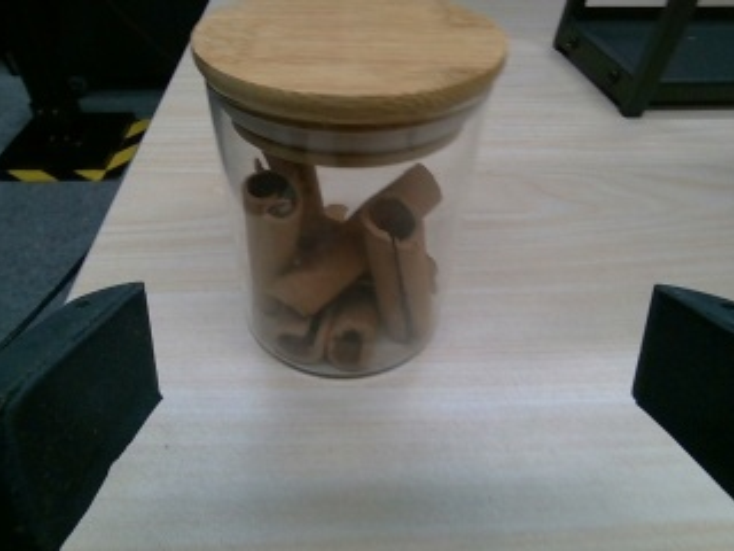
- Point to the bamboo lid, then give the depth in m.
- (349, 58), 0.099 m
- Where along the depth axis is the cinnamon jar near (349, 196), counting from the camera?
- 0.105 m.
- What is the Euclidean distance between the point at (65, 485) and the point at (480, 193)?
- 0.194 m.
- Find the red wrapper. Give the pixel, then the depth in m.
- No red wrapper in this image.
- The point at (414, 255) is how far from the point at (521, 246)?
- 0.091 m.
